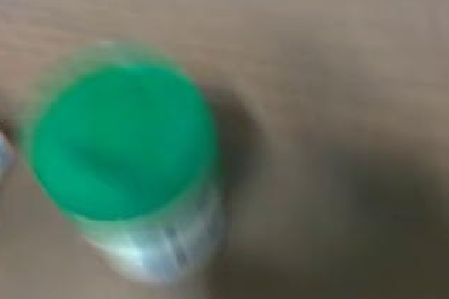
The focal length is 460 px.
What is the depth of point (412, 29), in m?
0.276
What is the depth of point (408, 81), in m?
0.262
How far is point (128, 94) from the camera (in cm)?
16.6
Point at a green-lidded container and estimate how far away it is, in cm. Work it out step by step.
Position in the image: (121, 135)
Opposite edges: (73, 216), (204, 102)
Apparent size = sqrt((204 - 73)^2 + (216 - 102)^2) = 174 px
Physical size: about 6.1 cm
Depth = focal length * physical size / apparent size = 460 * 6.1 / 174 = 16.1 cm
